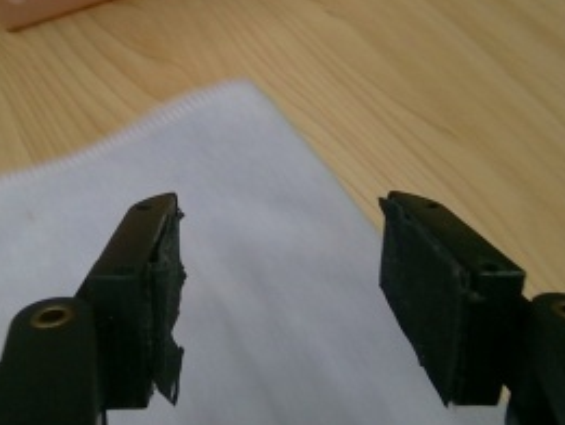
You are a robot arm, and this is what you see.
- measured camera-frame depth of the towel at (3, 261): 7 inches
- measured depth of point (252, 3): 11 inches
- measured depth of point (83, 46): 9 inches
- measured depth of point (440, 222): 4 inches
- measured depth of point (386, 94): 10 inches
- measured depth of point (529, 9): 11 inches
